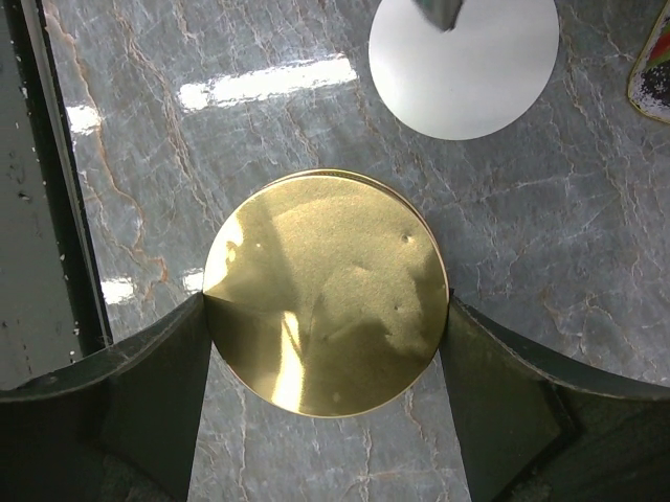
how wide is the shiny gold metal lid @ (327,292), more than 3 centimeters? yes
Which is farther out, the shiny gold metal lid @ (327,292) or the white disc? white disc
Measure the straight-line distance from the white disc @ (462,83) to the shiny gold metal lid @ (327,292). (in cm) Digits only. 11.9
